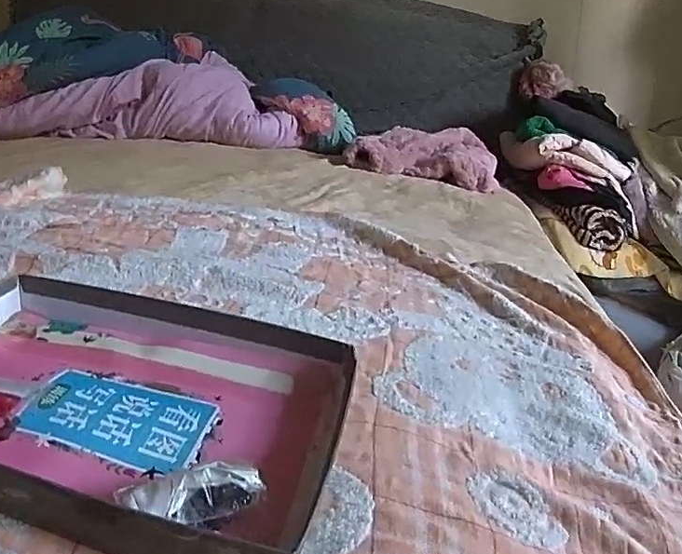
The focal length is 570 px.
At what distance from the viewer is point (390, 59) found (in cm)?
205.0

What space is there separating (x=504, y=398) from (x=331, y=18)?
190.6 centimetres

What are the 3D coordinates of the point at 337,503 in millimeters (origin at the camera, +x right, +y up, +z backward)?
(1, -131, -318)

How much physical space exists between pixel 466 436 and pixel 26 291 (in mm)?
394

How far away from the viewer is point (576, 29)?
2.10 m

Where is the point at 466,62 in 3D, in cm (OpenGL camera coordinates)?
(50.2, 81.4, -202.9)

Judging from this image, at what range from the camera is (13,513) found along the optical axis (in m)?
0.25

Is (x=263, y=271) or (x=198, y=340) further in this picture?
(x=263, y=271)

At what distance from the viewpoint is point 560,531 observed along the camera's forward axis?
33.6cm

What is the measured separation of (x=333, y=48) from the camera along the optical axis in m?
2.06

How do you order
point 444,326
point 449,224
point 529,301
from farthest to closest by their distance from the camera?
1. point 449,224
2. point 529,301
3. point 444,326

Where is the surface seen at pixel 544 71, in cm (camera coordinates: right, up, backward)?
(77.4, 77.5, -192.7)

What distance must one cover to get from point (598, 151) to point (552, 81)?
17.23 inches

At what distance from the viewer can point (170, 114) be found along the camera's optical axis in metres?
1.53

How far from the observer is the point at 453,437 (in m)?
0.42

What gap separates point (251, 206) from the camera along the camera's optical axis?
35.64 inches

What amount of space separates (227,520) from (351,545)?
0.07 metres

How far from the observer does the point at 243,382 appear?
42.6 cm

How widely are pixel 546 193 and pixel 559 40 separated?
904 mm

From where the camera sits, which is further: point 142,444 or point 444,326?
point 444,326

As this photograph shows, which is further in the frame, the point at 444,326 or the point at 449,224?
the point at 449,224

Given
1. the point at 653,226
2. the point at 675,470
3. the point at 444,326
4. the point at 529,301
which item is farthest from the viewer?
the point at 653,226

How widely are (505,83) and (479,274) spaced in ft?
4.90
